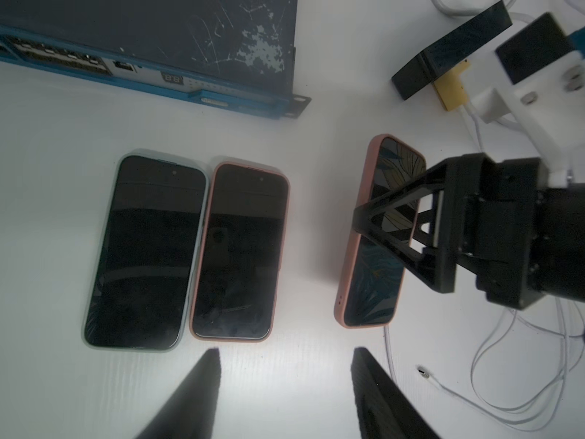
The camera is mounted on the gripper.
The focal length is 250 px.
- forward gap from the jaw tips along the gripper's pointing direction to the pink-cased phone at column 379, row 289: 95 millimeters
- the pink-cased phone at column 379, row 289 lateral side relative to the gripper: right
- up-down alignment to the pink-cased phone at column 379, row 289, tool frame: down 54 millimeters
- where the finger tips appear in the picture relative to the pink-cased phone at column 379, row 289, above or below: below
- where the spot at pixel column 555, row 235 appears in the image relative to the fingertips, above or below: above
